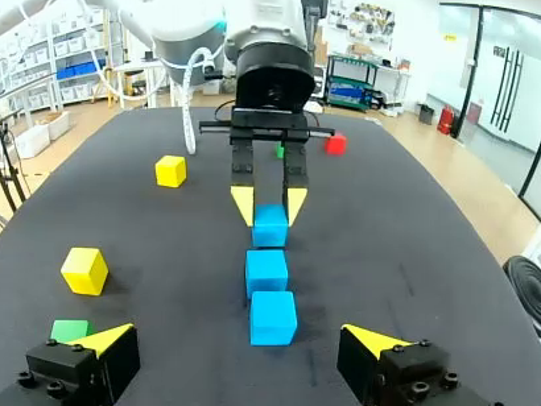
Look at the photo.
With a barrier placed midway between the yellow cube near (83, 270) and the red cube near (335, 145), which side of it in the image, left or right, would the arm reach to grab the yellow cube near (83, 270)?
left
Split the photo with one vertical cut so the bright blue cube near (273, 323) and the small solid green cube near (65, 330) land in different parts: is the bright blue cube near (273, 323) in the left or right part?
right
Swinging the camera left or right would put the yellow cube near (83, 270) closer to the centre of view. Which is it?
left
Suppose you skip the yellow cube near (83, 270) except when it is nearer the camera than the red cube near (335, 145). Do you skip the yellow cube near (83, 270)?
no
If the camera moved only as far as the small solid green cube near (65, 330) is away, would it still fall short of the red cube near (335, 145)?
yes
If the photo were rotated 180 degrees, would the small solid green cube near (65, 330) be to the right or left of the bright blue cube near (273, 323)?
right
